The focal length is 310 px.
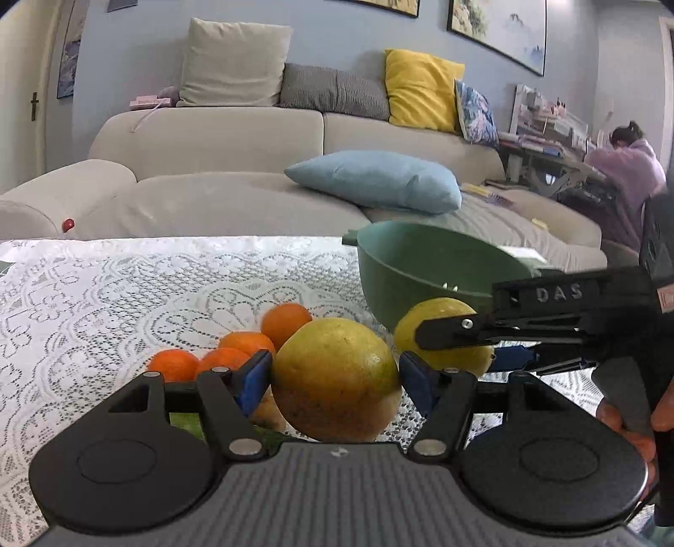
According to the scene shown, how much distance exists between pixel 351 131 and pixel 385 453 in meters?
1.339

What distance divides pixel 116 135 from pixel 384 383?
136.8 cm

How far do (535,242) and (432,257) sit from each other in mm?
625

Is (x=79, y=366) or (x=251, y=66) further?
(x=251, y=66)

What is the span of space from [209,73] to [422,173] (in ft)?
3.209

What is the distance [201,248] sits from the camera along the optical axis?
1.470 feet

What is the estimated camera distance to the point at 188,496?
42 mm

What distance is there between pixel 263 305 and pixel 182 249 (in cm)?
20.6

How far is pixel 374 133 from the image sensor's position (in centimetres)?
124.5

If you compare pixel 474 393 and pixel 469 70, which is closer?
pixel 474 393

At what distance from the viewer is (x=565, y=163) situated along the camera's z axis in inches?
43.65

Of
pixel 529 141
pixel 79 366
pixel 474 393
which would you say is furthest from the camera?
pixel 529 141

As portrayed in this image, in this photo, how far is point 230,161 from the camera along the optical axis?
1092 millimetres

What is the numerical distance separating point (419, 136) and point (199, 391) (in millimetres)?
1462

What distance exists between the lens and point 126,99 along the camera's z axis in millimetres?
1008

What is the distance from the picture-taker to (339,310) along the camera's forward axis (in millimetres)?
349

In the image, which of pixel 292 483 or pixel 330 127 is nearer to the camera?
pixel 292 483

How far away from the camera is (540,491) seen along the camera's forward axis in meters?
0.040

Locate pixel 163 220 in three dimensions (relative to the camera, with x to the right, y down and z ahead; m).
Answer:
(-0.348, -0.122, 0.551)

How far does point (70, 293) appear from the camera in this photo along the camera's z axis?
0.957 ft

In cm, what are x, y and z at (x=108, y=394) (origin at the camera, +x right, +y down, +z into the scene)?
(-18.3, 9.0, 18.9)

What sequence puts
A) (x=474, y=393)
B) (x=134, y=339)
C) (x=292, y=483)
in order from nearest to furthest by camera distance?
(x=292, y=483) < (x=474, y=393) < (x=134, y=339)

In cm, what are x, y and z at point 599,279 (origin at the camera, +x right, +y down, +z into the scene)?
(11.1, -0.1, 9.9)
